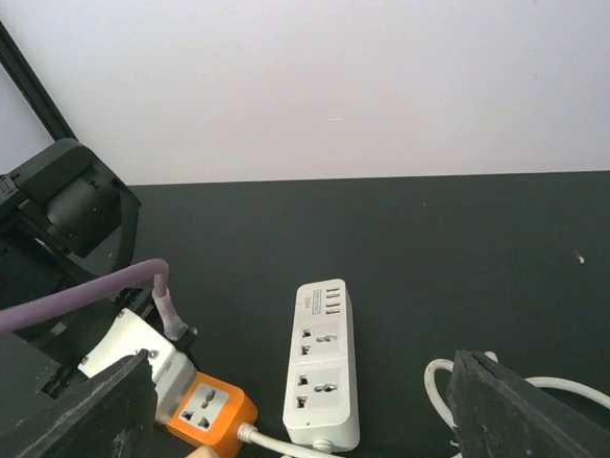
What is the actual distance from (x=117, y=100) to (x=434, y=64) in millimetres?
523

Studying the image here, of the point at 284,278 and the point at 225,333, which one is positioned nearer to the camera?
the point at 225,333

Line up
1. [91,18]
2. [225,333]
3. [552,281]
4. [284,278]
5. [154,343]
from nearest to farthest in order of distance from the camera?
[154,343]
[552,281]
[225,333]
[284,278]
[91,18]

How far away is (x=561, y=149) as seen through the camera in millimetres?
496

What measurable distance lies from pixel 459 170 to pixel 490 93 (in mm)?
112

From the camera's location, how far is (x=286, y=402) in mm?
293

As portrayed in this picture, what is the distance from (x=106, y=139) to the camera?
0.770 m

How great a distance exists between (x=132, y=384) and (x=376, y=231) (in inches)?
16.98

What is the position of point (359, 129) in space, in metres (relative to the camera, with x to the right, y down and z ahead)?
(0.075, -0.138, 0.572)

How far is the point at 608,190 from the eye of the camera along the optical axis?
44.6 centimetres

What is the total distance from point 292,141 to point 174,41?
0.221 meters

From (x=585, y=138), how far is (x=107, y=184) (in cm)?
50.7

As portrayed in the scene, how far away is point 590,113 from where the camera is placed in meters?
0.459

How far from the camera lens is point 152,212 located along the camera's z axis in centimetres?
68.8

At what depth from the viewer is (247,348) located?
402mm

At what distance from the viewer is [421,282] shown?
16.22 inches

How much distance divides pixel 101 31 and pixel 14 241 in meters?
0.501

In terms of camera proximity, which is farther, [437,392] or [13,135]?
[13,135]

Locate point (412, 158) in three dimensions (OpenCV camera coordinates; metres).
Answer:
(0.149, -0.098, 0.573)

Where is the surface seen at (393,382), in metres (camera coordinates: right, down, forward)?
(0.073, 0.126, 0.336)

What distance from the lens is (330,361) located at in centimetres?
31.6

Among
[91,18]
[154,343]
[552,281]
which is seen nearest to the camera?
[154,343]

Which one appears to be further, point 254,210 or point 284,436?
point 254,210
